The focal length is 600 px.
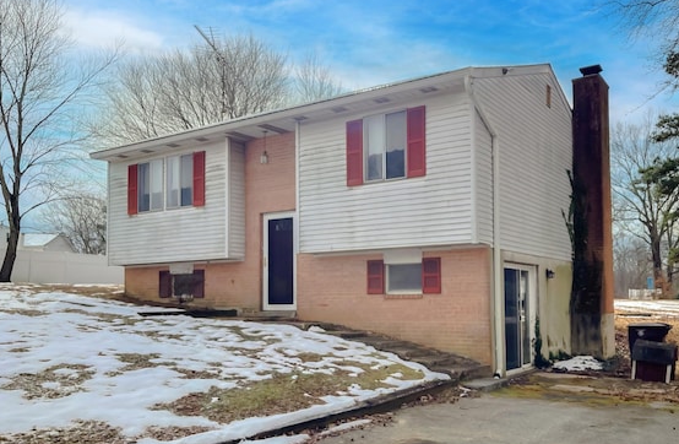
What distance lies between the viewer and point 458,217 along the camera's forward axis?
10588mm

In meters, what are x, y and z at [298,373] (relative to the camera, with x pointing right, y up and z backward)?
(-0.58, -2.15, -8.50)

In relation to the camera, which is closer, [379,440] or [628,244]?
[379,440]

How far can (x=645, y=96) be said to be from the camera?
12.2 meters

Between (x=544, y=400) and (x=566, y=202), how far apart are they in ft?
22.3

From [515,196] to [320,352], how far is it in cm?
517

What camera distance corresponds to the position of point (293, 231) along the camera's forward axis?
45.2ft

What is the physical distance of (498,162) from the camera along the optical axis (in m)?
11.3

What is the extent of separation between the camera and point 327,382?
8.34m

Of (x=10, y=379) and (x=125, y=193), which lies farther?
(x=125, y=193)

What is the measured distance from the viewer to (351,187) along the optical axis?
12.1 meters

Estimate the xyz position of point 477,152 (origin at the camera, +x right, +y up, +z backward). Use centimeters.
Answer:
(248, 125, -1070)

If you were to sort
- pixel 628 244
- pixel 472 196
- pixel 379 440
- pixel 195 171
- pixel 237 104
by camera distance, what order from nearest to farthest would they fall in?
1. pixel 379 440
2. pixel 472 196
3. pixel 195 171
4. pixel 237 104
5. pixel 628 244

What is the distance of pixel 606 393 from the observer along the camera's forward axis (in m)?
9.77

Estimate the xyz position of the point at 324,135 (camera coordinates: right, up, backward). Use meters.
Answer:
(-0.32, 1.83, -12.65)

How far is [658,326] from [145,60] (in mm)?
25935

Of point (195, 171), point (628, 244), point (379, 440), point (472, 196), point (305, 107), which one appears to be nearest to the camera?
point (379, 440)

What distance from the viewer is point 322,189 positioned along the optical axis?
12.5 metres

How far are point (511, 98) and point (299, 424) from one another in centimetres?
845

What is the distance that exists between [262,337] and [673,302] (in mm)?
28258

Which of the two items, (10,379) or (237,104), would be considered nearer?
(10,379)

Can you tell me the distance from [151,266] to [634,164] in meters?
37.7

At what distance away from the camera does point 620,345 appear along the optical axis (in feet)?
53.1
